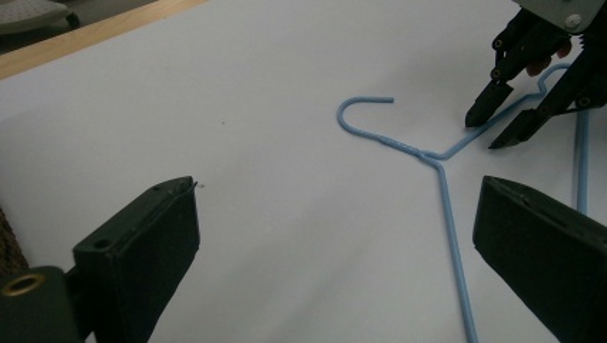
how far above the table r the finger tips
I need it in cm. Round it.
Approx. 10 cm.
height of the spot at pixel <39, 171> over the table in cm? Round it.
Approx. 0 cm.
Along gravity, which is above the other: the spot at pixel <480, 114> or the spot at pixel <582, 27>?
The spot at pixel <582, 27>.
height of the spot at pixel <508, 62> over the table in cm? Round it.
Approx. 6 cm.
